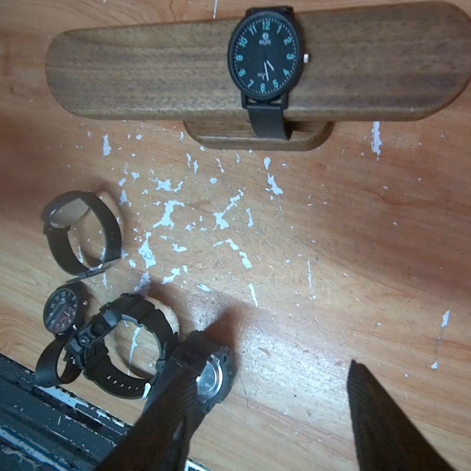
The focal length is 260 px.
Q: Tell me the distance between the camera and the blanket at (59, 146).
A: No blanket in view, so I can't say.
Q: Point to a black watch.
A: (267, 57)
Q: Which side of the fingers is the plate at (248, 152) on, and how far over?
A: I can't spot any plate.
